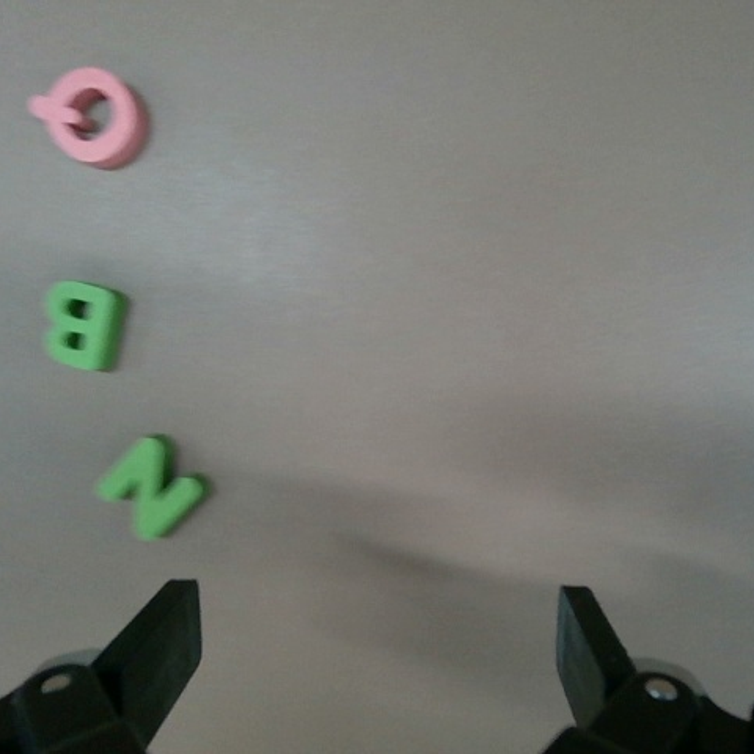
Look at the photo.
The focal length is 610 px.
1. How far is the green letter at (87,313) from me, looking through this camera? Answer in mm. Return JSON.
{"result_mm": 228}
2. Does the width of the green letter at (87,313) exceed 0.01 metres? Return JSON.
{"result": true}
